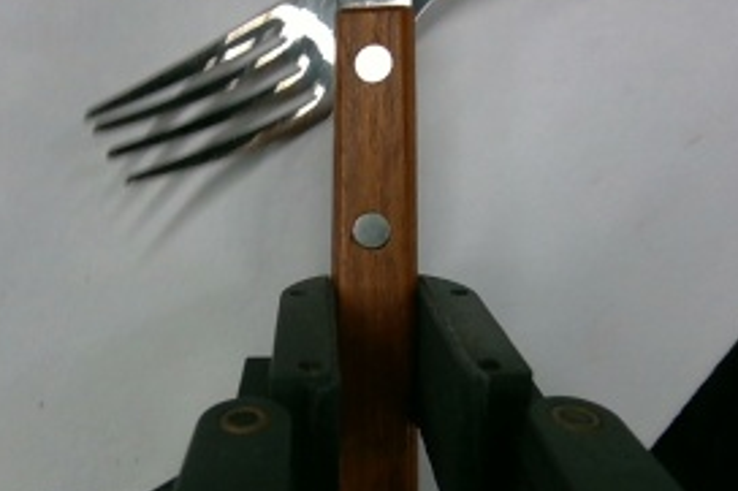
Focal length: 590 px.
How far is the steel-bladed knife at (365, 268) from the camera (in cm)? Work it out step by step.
Physical span ~ 1.3 cm
Edges: (332, 268), (416, 268)
Span in the image = 416 - 332 = 84 px
Depth = focal length * physical span / span in the image = 590 * 1.3 / 84 = 9.1 cm
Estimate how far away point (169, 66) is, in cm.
11.8
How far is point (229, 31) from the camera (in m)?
0.118
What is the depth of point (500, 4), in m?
0.120
